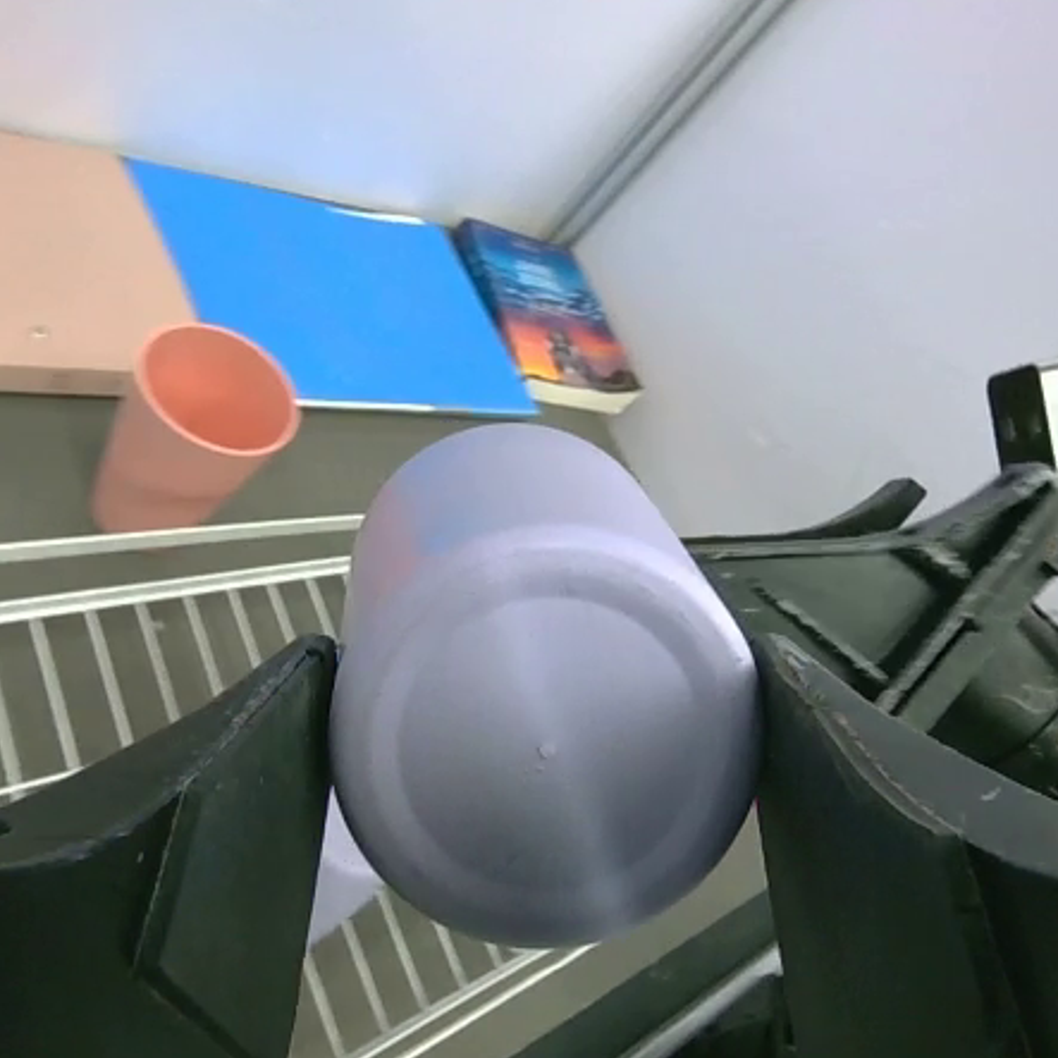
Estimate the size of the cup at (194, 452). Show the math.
Actual size ~ 11.6 cm
Edges: (167, 527), (239, 334)
Size in pixels = sqrt((239 - 167)**2 + (527 - 334)**2) = 206 px
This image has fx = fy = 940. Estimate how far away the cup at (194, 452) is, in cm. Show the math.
Distance = focal length * actual size / size in pixels = 940 * 11.6 / 206 = 52.9 cm
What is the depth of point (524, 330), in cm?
90.3
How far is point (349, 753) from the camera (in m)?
0.122
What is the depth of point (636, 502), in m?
0.150
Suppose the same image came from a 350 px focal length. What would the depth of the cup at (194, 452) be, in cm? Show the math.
Distance = focal length * actual size / size in pixels = 350 * 11.6 / 206 = 19.7 cm
